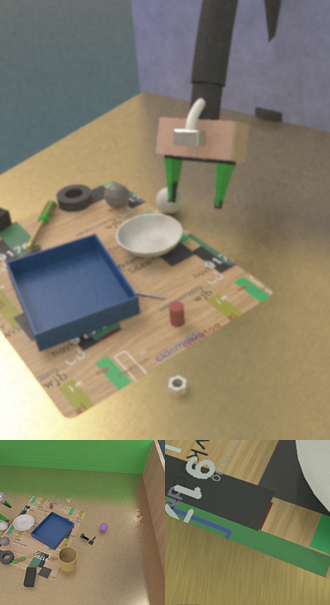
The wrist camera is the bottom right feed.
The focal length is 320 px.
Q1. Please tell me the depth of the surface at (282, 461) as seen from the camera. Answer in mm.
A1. 159 mm

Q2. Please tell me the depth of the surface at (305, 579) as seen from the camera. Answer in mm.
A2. 140 mm

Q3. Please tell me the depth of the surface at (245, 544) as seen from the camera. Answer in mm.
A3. 152 mm

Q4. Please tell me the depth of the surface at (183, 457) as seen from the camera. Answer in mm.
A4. 175 mm

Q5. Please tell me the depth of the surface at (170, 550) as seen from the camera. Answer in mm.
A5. 161 mm

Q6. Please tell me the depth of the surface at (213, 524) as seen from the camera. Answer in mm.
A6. 159 mm

